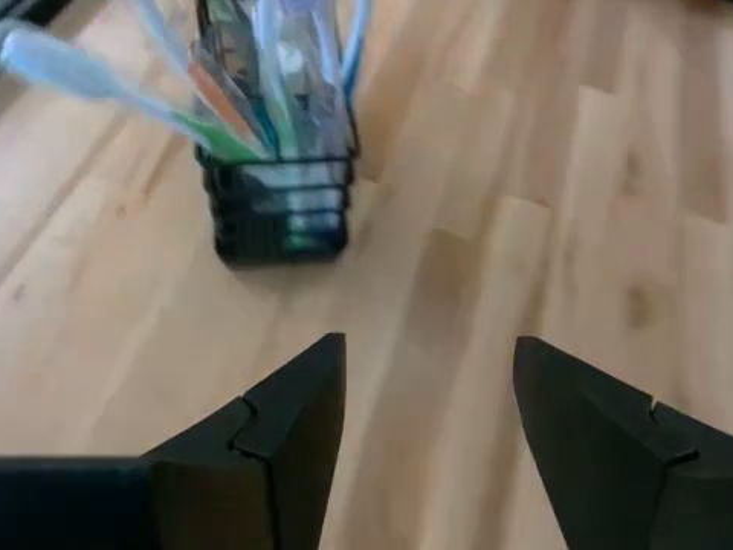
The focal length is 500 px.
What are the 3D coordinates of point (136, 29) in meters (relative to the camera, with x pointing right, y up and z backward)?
(-0.178, 0.191, -0.390)

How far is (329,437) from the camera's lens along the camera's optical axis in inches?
3.47

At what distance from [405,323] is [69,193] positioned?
228 millimetres

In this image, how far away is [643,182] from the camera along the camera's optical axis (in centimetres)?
37.8

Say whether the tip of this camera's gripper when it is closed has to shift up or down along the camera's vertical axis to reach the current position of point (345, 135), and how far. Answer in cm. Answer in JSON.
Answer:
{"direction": "up", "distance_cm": 8.8}

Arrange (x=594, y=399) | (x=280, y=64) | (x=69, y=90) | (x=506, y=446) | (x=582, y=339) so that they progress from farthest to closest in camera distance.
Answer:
(x=582, y=339), (x=506, y=446), (x=280, y=64), (x=69, y=90), (x=594, y=399)

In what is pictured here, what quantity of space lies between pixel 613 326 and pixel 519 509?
0.135 m

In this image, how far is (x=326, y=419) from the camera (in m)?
0.086

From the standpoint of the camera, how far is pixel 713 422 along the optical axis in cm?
29.5

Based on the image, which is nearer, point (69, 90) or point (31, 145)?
point (69, 90)

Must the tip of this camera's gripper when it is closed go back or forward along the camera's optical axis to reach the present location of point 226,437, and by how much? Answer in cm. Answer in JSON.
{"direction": "back", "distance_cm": 4.5}

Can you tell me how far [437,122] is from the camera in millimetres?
382

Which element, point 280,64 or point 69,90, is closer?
point 69,90

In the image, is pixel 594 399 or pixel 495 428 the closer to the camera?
pixel 594 399

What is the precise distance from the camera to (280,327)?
29.4 centimetres

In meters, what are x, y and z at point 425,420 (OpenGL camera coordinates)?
(0.033, -0.083, -0.278)

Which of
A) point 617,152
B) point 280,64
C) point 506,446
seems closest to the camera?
point 280,64

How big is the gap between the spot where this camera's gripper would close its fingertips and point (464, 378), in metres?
0.193

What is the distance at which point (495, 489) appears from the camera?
265mm

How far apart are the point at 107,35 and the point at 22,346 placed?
24.7cm

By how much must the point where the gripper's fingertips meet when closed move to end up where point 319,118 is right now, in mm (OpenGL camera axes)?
(-36, 93, -122)

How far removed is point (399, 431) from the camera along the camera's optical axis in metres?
0.274

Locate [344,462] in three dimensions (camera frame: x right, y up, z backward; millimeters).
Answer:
(-12, -100, -264)

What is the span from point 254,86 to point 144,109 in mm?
66

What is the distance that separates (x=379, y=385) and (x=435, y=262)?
0.091 metres

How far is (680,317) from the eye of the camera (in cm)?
32.7

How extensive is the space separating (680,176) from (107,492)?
45.4cm
